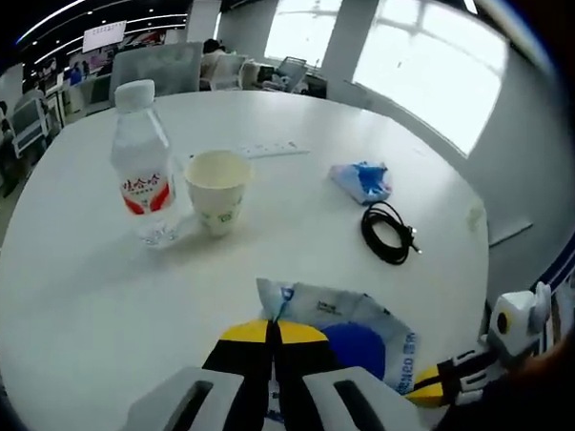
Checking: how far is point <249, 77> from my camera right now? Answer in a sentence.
Point <249, 77> sits about 212.1cm away.

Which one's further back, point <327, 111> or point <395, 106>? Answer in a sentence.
Point <395, 106> is further away.

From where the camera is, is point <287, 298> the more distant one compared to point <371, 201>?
No

